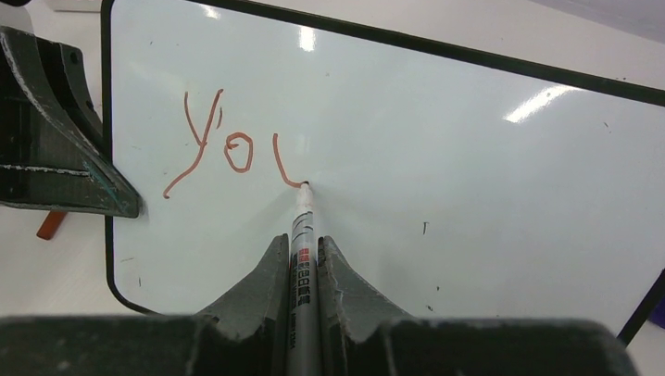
Of the spot at pixel (543, 292) and the spot at pixel (277, 342), the one farther from the camera is the spot at pixel (543, 292).
The distance from the camera to the spot at pixel (584, 116) is 6.9 in.
distance from the spot at pixel (277, 342) to the spot at pixel (385, 114) is roughly 5.4 in
The camera depth at the spot at pixel (582, 314) is 8.1 in.
The distance of the spot at pixel (306, 304) from the spot at pixel (543, 292) is about 6.1 in.
The camera is separated from the spot at pixel (306, 304) by 4.1 in.
Along the camera's viewing axis, the spot at pixel (652, 73) is 17.9 in out.
